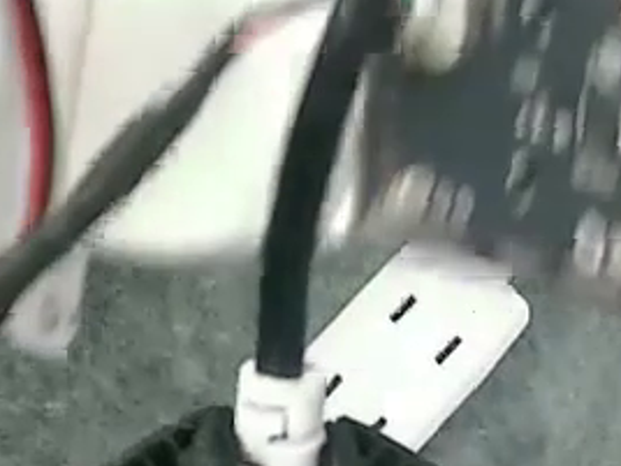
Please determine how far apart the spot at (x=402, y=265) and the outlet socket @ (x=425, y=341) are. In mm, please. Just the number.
17
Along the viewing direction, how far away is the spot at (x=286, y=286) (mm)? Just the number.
111
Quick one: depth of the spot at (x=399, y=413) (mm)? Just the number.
204
